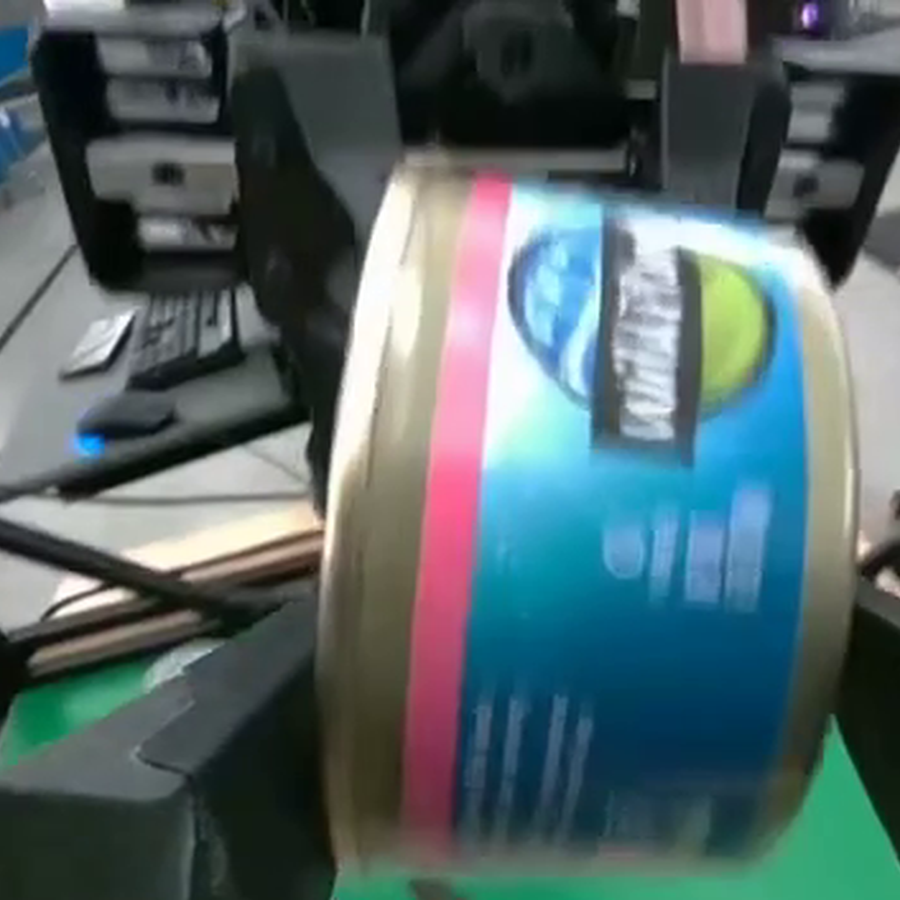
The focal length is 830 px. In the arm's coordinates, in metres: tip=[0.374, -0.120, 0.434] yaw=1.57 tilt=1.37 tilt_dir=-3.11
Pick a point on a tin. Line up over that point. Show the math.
Tin: at (580, 511)
Where the gripper would land: (608, 604)
Gap right in the picture ≈ -0.001 m
Gap up in the picture ≈ -0.019 m, ignoring height (the point only appears above the landing spot because of the viewpoint)
Picture right, in the arm's axes = (cos(yaw), sin(yaw)) = (cos(1.57), sin(1.57)) = (0.001, 1.000)
Picture up, in the arm's axes = (-sin(yaw), cos(yaw)) = (-1.000, 0.001)
Move = gap right × picture right + gap up × picture up = -0.001 × (0.001, 1.000) + (-0.019) × (-1.000, 0.001) = (0.019, -0.001) m
New position = tip + move = (0.374, -0.120) + (0.019, -0.001) = (0.393, -0.121) m
Distance to move = √(0.019² + (-0.001)²) = 0.019 m
Already lined up (within 0.02 m)? 0.019 < 0.02, so yes
